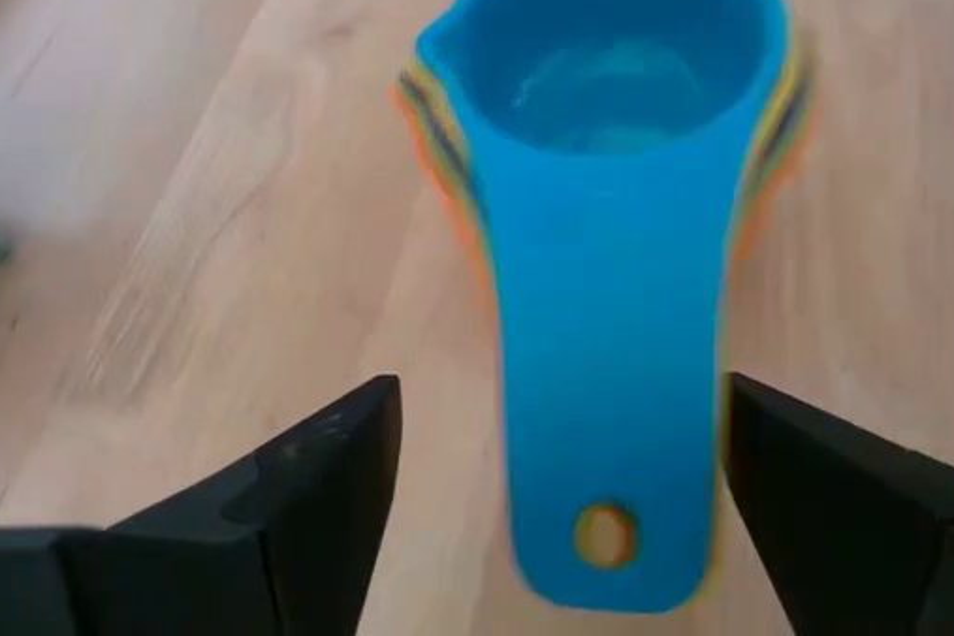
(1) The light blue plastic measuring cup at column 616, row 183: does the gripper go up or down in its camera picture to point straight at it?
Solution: up
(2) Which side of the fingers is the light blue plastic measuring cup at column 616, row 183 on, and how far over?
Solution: right 0.9 cm
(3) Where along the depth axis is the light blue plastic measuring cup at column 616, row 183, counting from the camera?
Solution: about 9.9 cm
